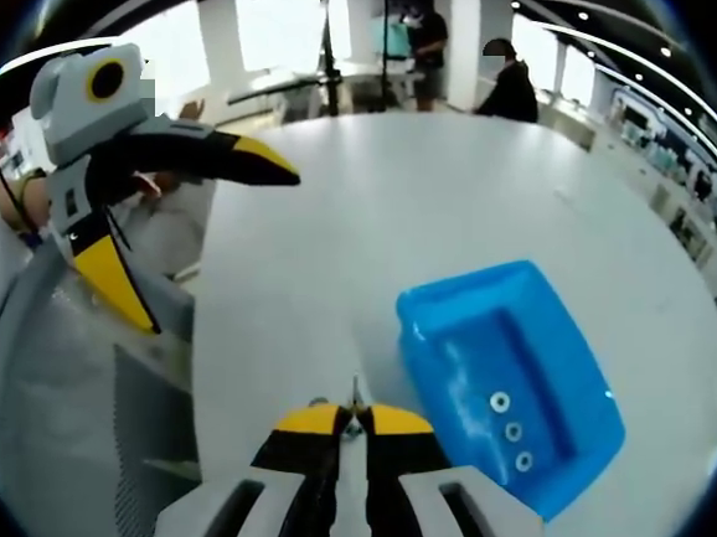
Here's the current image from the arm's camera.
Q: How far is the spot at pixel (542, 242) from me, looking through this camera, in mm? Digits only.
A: 276
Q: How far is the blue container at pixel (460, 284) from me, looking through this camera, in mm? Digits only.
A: 170
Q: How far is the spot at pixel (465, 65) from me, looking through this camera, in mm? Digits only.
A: 2513
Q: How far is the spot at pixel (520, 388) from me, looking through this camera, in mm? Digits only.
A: 159
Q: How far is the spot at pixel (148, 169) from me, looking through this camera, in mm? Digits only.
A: 127
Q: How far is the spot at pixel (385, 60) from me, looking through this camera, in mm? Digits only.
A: 1307
